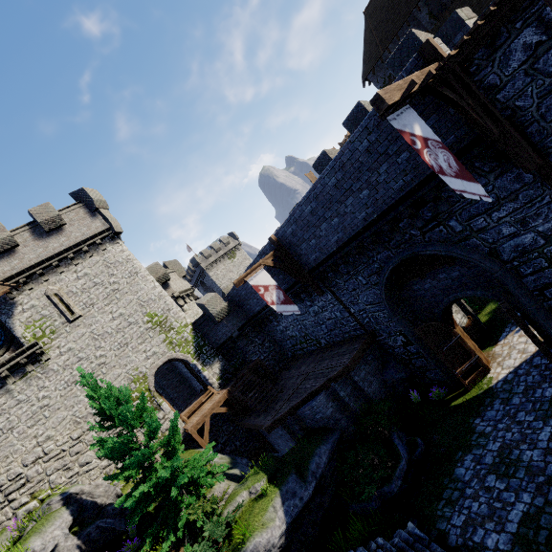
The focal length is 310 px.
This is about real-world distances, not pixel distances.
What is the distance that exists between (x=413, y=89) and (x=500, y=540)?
10.6m

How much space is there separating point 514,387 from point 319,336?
32.9 feet

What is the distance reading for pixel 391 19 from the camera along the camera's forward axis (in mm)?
30943

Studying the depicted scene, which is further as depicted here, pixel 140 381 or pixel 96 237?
pixel 96 237

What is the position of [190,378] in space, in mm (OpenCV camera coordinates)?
(-7353, 8895, 26531)

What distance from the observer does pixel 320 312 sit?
17696mm

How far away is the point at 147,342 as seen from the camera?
69.9ft

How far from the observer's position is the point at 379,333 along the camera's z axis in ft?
50.4

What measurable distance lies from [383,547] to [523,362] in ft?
29.4

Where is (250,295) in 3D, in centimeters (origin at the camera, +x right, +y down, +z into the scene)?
(-177, 135, 2120)

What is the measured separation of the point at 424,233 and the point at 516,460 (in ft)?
24.5

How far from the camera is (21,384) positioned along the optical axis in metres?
17.9

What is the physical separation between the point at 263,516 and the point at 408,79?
13390 mm

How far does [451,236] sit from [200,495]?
1350 cm

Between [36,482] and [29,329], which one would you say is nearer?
[36,482]

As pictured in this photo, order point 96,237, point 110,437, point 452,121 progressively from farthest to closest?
point 96,237 > point 110,437 > point 452,121

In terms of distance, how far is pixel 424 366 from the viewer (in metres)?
14.6

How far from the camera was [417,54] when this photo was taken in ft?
25.3

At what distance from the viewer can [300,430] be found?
48.9ft

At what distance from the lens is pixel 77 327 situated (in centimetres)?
2002

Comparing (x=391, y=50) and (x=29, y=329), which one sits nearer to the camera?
(x=29, y=329)

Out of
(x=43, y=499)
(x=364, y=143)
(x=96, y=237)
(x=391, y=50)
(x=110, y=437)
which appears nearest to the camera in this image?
(x=364, y=143)

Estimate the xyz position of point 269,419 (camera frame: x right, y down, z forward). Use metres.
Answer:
(-0.33, 7.39, 15.66)
